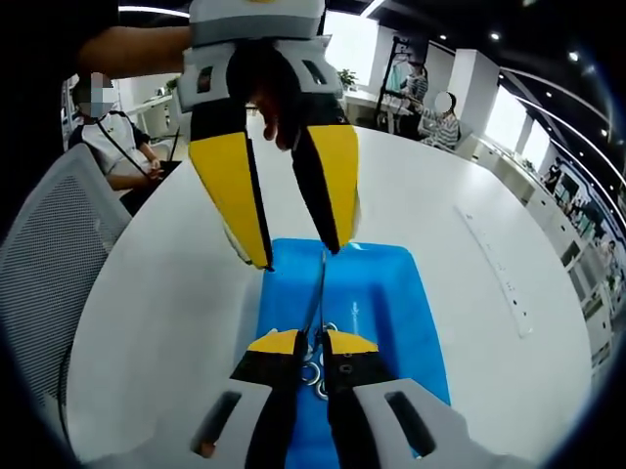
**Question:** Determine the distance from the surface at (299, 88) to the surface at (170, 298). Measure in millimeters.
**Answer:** 202

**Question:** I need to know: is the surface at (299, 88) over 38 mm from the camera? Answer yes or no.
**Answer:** Yes

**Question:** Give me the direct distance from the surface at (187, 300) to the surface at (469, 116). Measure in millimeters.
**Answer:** 4477

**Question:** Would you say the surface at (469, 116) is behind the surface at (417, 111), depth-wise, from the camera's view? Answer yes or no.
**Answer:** Yes

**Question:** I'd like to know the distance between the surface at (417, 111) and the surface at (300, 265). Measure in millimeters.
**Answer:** 2313

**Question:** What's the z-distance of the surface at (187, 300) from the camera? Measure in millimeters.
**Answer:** 164

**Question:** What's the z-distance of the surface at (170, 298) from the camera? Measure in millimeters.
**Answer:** 161

